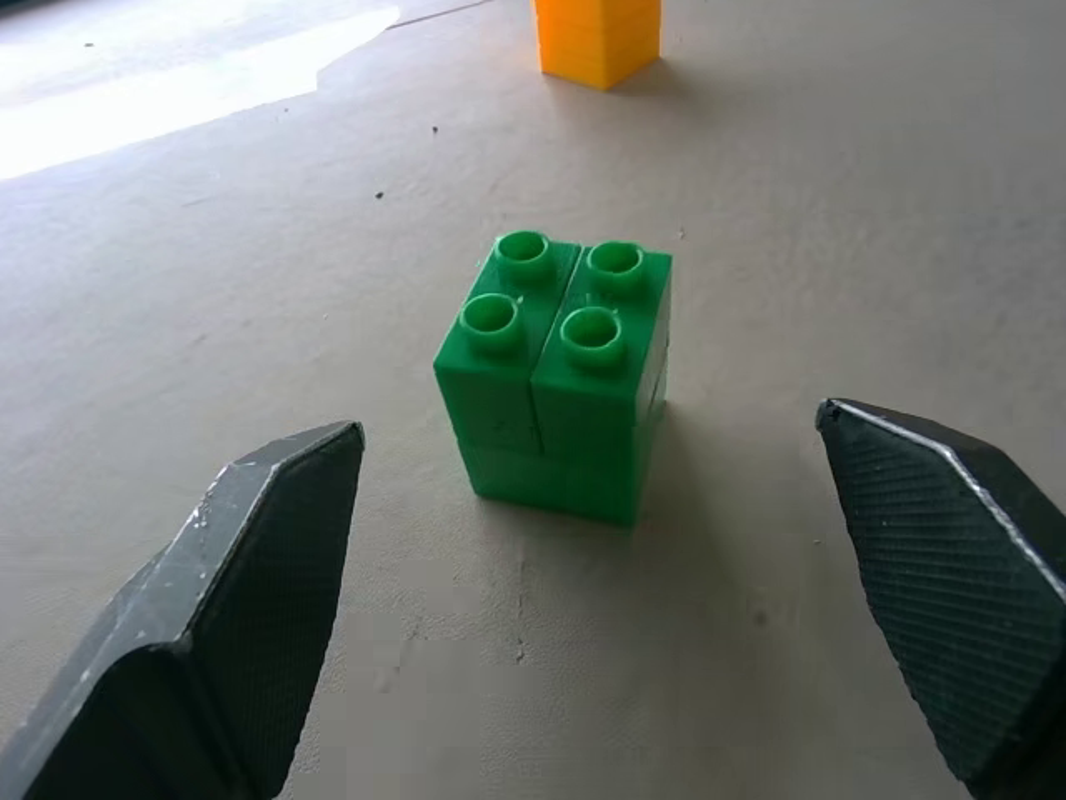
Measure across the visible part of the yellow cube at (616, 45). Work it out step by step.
Real size ≈ 4.5 cm
Opposite edges: (538, 45), (660, 45)
Size in pixels = 660 − 538 = 122 px
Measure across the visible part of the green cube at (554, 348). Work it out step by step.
Real size ≈ 4.9 cm
Opposite edges: (523, 503), (575, 244)
Size in pixels = √((575 − 523)² + (503 − 244)²) = 264 px
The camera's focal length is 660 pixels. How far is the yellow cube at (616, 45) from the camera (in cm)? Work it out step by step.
Distance = focal length × real size / size in pixels = 660 × 4.5 / 122 = 24.3 cm
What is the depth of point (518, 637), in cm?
11.3
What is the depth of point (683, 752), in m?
0.097
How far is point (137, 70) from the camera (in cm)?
28.7
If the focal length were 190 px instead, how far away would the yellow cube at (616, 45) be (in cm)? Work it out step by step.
Distance = focal length × real size / size in pixels = 190 × 4.5 / 122 = 7.0 cm
